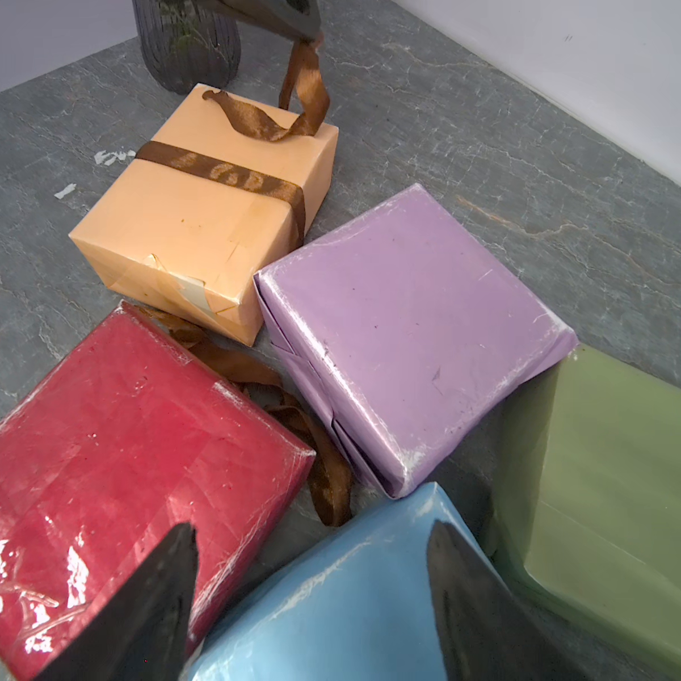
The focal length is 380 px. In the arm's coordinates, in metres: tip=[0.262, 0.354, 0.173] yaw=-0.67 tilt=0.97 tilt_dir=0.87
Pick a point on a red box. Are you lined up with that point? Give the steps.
Red box: pixel (104, 466)
Going straight down, the gripper lands at: (303, 552)
Error right in the picture ~ -0.095 m
Error up in the picture ~ 0.033 m
Picture right, in the arm's axes = (cos(yaw), sin(yaw)) = (cos(-0.67), sin(-0.67)) = (0.784, -0.621)
Picture up, in the arm's axes = (-sin(yaw), cos(yaw)) = (0.621, 0.784)
Move = error right * picture right + error up * picture up = -0.095 * (0.784, -0.621) + 0.033 * (0.621, 0.784) = (-0.054, 0.085) m
Target = tip + move = (0.262, 0.354) + (-0.054, 0.085) = (0.208, 0.439) m
Length of the move = sqrt((-0.054)**2 + 0.085**2) = 0.101 m
Lined up (within 0.02 m)? 0.101 >= 0.02, so no
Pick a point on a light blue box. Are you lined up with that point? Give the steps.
Light blue box: pixel (350, 606)
Going straight down, the gripper lands at: (303, 552)
Error right in the picture ~ 0.020 m
Error up in the picture ~ -0.019 m
Picture right, in the arm's axes = (cos(yaw), sin(yaw)) = (cos(-0.67), sin(-0.67)) = (0.784, -0.621)
Picture up, in the arm's axes = (-sin(yaw), cos(yaw)) = (0.621, 0.784)
Move = error right * picture right + error up * picture up = 0.020 * (0.784, -0.621) + (-0.019) * (0.621, 0.784) = (0.004, -0.027) m
Target = tip + move = (0.262, 0.354) + (0.004, -0.027) = (0.266, 0.327) m
Length of the move = sqrt(0.004**2 + (-0.027)**2) = 0.027 m
Lined up (within 0.02 m)? 0.027 >= 0.02, so no
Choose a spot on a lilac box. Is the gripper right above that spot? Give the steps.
Lilac box: pixel (404, 330)
Going straight down, the gripper lands at: (303, 552)
Error right in the picture ~ 0.054 m
Error up in the picture ~ 0.101 m
Picture right, in the arm's axes = (cos(yaw), sin(yaw)) = (cos(-0.67), sin(-0.67)) = (0.784, -0.621)
Picture up, in the arm's axes = (-sin(yaw), cos(yaw)) = (0.621, 0.784)
Move = error right * picture right + error up * picture up = 0.054 * (0.784, -0.621) + 0.101 * (0.621, 0.784) = (0.105, 0.046) m
Target = tip + move = (0.262, 0.354) + (0.105, 0.046) = (0.367, 0.400) m
Length of the move = sqrt(0.105**2 + 0.046**2) = 0.115 m
Lined up (within 0.02 m)? 0.115 >= 0.02, so no
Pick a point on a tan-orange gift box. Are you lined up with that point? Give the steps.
Tan-orange gift box: pixel (203, 219)
Going straight down, the gripper lands at: (303, 552)
Error right in the picture ~ -0.071 m
Error up in the picture ~ 0.186 m
Picture right, in the arm's axes = (cos(yaw), sin(yaw)) = (cos(-0.67), sin(-0.67)) = (0.784, -0.621)
Picture up, in the arm's axes = (-sin(yaw), cos(yaw)) = (0.621, 0.784)
Move = error right * picture right + error up * picture up = -0.071 * (0.784, -0.621) + 0.186 * (0.621, 0.784) = (0.060, 0.190) m
Target = tip + move = (0.262, 0.354) + (0.060, 0.190) = (0.322, 0.544) m
Length of the move = sqrt(0.060**2 + 0.190**2) = 0.199 m
Lined up (within 0.02 m)? 0.199 >= 0.02, so no
